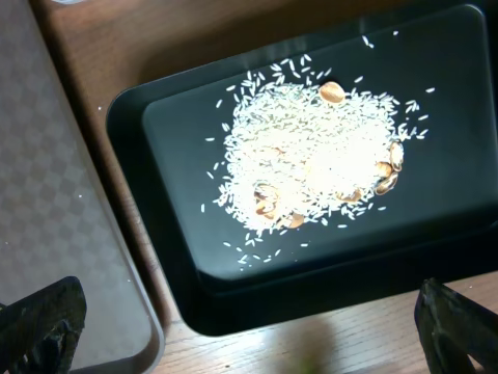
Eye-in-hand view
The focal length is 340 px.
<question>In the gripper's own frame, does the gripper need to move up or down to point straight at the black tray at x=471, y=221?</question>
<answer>Move the gripper down.</answer>
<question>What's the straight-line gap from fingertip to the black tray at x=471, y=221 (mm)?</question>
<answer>It's 242 millimetres.</answer>
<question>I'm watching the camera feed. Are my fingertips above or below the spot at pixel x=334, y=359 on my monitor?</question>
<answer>In the frame, the fingertips are above the spot at pixel x=334, y=359.</answer>
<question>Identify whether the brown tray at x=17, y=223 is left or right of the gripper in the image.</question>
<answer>Left!</answer>
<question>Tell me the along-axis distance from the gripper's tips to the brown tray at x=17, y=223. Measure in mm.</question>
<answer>Estimated 160 millimetres.</answer>
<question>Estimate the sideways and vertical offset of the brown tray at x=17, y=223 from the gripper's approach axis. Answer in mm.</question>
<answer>You'd move 187 millimetres to the left and 69 millimetres down.</answer>
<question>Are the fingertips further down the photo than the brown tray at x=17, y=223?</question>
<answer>Yes.</answer>
